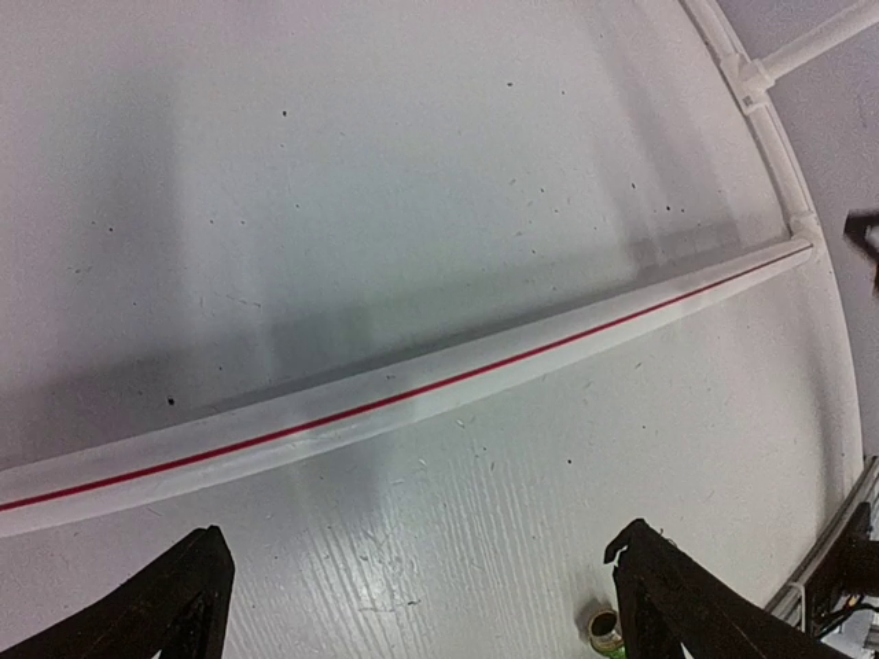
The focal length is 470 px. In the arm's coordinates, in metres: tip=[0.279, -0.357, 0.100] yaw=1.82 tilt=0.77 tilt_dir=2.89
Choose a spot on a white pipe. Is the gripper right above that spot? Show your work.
White pipe: pixel (234, 445)
Spot straight below the gripper: (328, 491)
Error right in the image ≈ -0.040 m
Error up in the image ≈ 0.018 m
Image right, in the arm's axes = (cos(yaw), sin(yaw)) = (cos(1.82), sin(1.82)) = (-0.247, 0.969)
Image up, in the arm's axes = (-sin(yaw), cos(yaw)) = (-0.969, -0.247)
Move = error right × image right + error up × image up = -0.040 × (-0.247, 0.969) + 0.018 × (-0.969, -0.247) = (-0.008, -0.043) m
Target = tip + move = (0.279, -0.357) + (-0.008, -0.043) = (0.271, -0.400) m
Length of the move = √((-0.008)² + (-0.043)²) = 0.044 m
Lined up (within 0.02 m)? 0.044 ≥ 0.02, so no
